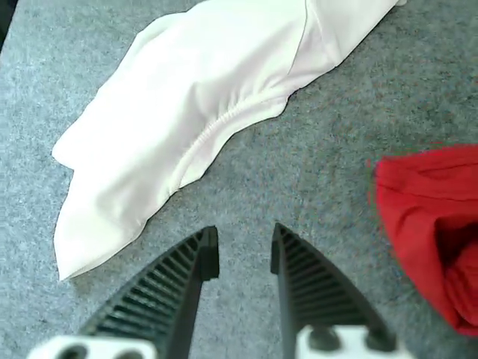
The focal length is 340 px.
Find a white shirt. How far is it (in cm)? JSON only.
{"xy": [201, 98], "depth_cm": 28.1}
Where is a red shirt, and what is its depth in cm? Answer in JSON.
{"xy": [434, 224], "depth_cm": 24.4}
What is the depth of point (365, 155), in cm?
29.3
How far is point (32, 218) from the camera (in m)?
0.348
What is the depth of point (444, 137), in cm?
28.3
